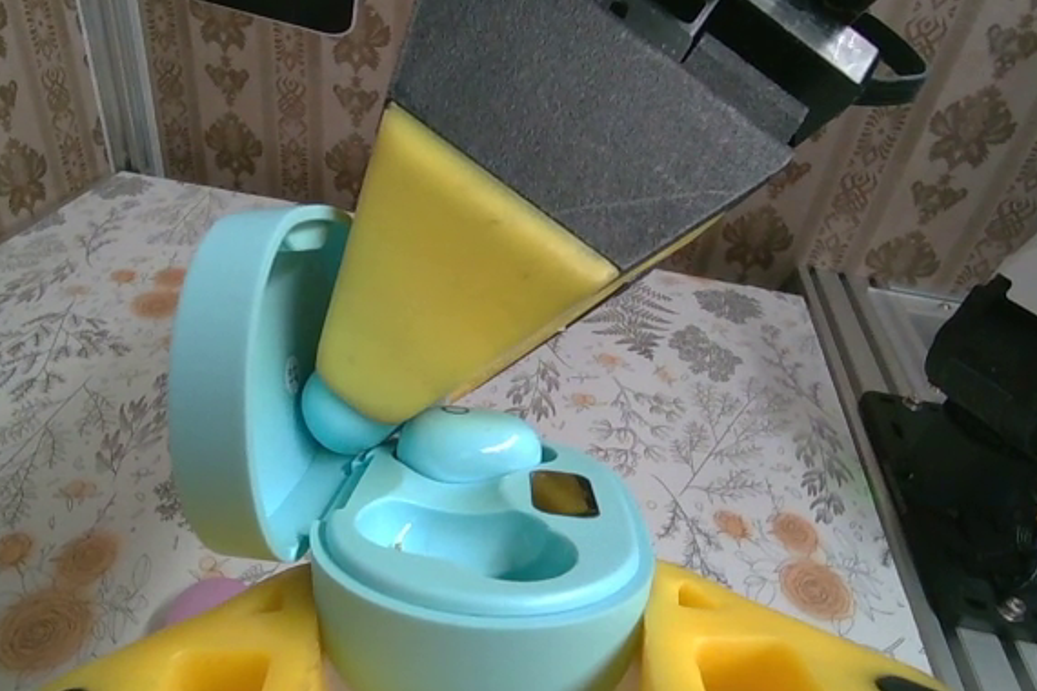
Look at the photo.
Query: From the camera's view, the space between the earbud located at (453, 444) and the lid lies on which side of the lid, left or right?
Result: right
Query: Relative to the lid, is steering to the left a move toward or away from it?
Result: toward
